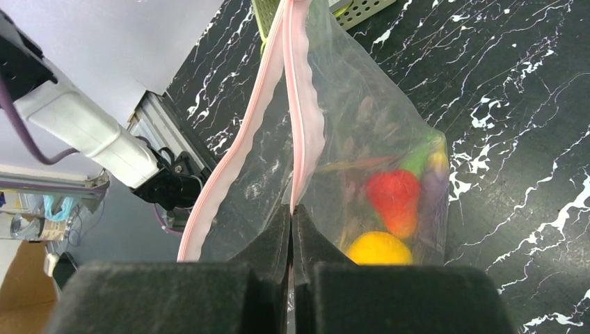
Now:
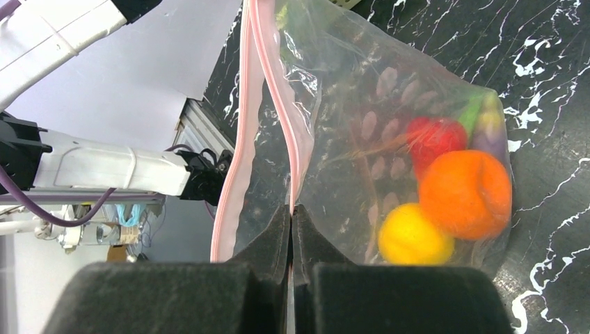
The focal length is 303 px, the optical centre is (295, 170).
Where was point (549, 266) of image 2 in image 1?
hidden
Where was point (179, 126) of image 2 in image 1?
[132, 119]
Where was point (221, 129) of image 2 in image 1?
[181, 129]
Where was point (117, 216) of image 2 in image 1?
[42, 208]
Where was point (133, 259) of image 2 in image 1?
[55, 258]
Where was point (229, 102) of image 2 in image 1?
[194, 103]
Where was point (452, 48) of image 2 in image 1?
[421, 92]
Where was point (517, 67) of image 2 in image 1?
[473, 119]
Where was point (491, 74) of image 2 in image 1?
[452, 121]
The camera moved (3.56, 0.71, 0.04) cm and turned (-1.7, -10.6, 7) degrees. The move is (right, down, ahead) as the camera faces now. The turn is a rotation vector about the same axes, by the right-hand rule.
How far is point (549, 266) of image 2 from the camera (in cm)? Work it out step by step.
In image 1: hidden, so can't triangulate
Depth ≈ 29.8 cm
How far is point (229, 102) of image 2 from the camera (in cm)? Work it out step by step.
In image 1: (194, 103)
Lens distortion: small
Corrected for the turn = (194, 103) rotated by (1.7, 10.6, -7) degrees = (245, 106)
Shift in x = 245 - 229 = 16 px
Pixels from centre = 245 - 295 = -50 px
Depth = (focal length * move right - pixels from centre * move ahead) / shift = (303 * 3.56 - (-50) * 0.04) / 16 = (1078.68 - (-2)) / 16 = 1080.68 / 16 = 67.5 cm
